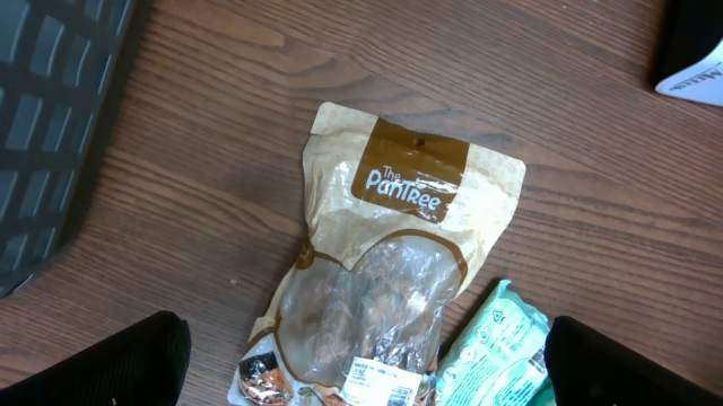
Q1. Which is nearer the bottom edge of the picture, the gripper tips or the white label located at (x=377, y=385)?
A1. the white label located at (x=377, y=385)

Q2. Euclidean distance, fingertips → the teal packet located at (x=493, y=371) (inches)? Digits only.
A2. 8.6

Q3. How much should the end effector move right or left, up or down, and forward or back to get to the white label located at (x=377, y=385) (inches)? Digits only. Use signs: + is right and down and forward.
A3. (0.4, 5.8, 3.9)

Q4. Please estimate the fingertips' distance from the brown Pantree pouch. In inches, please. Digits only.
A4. 6.5

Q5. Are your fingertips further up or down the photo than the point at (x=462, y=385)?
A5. up

